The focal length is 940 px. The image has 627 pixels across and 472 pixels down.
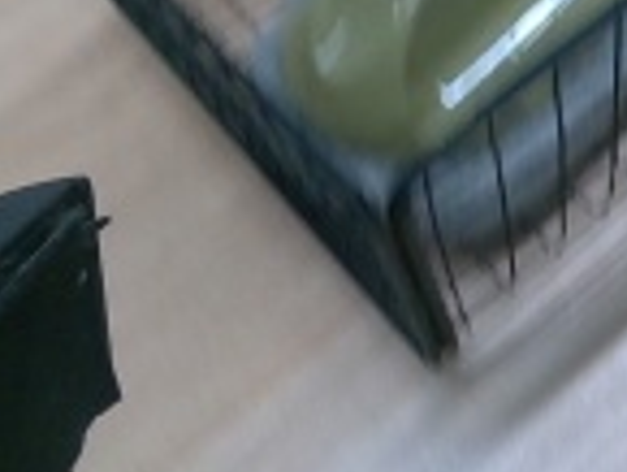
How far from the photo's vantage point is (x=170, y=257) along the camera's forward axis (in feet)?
0.76

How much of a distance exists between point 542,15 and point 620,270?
5.8 centimetres

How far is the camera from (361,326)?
8.34 inches

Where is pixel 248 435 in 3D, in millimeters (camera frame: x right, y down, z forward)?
(-13, 42, 208)

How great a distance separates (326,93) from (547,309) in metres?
0.07

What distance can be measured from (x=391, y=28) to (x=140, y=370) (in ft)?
0.32

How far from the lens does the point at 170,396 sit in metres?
0.22

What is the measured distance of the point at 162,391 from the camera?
8.56 inches

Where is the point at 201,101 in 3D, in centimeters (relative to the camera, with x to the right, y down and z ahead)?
(-2.8, -3.4, 24.2)

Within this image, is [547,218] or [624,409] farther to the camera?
[547,218]

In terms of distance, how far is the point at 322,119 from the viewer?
194mm

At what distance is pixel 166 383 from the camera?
21.8cm

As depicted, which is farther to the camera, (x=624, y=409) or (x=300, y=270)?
(x=300, y=270)

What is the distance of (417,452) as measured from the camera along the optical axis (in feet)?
0.65

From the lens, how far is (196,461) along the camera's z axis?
0.21 m

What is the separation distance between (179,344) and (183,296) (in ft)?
0.04

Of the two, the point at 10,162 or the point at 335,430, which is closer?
the point at 335,430

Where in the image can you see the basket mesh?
[222, 106]
